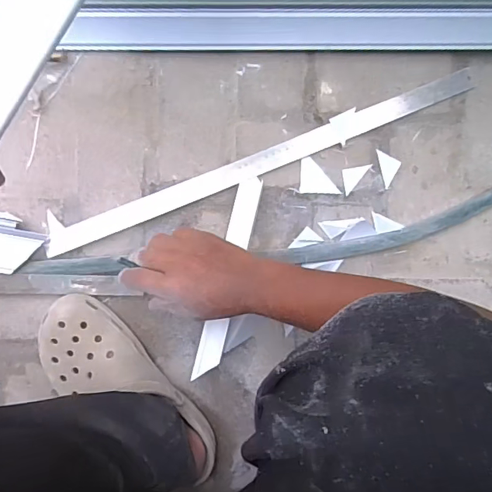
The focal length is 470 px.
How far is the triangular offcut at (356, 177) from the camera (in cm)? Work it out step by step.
Edges: (371, 164), (345, 195)
Real size ~ 5.7 cm
Apparent size = sqrt((371 - 345)**2 + (195 - 164)**2) = 40 px
Distance from the camera = focal length * real size / apparent size = 470 * 5.7 / 40 = 67.0 cm
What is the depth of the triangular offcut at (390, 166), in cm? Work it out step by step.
Edges: (377, 149), (387, 189)
Real size ~ 5.8 cm
Apparent size = sqrt((387 - 377)**2 + (189 - 149)**2) = 41 px
Distance from the camera = focal length * real size / apparent size = 470 * 5.8 / 41 = 66.5 cm
